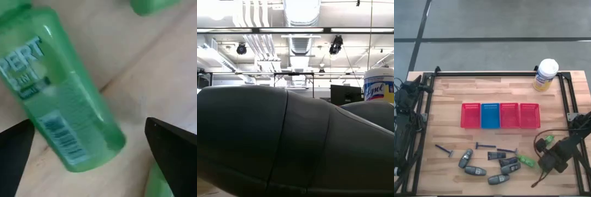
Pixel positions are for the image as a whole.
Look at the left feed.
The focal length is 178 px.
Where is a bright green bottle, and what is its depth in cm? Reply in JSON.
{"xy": [55, 93], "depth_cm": 7.8}
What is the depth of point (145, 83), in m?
0.100
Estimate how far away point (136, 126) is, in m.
0.107
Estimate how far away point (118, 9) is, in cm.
8.7
